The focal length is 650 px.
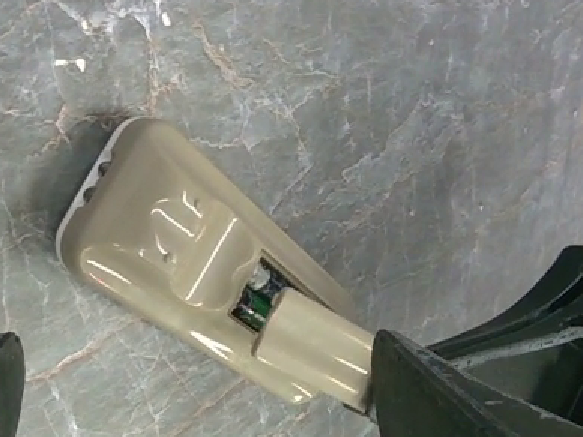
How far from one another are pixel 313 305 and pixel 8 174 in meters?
0.097

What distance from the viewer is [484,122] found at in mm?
352

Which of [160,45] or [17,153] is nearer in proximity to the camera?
[17,153]

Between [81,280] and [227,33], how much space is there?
0.300 feet

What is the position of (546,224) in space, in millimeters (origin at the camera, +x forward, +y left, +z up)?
(450, -164, -5)

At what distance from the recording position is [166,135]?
0.596ft

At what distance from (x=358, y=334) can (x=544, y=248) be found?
11.39 inches

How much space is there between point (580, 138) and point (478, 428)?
1.350 feet

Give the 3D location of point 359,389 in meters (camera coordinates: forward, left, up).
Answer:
(0.206, -0.021, -0.054)

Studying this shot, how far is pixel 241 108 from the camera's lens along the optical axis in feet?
0.714

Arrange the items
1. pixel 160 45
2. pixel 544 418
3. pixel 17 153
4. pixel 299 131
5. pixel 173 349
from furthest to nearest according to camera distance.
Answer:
pixel 299 131 → pixel 173 349 → pixel 160 45 → pixel 17 153 → pixel 544 418

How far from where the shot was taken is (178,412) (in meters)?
0.222

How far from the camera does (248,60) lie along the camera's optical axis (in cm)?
21.7

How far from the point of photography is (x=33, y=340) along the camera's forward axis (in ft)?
0.566

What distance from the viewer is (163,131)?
0.596ft

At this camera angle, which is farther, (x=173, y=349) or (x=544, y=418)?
(x=173, y=349)

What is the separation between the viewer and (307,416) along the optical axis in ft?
0.932

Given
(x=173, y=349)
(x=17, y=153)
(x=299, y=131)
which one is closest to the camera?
(x=17, y=153)

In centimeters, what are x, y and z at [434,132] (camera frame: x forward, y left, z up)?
(31.6, -6.5, 3.9)

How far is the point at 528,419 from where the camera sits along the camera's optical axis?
0.098 meters

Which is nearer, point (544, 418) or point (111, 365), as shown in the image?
point (544, 418)

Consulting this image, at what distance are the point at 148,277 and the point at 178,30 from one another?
7.3cm

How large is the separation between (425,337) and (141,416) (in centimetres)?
18.8
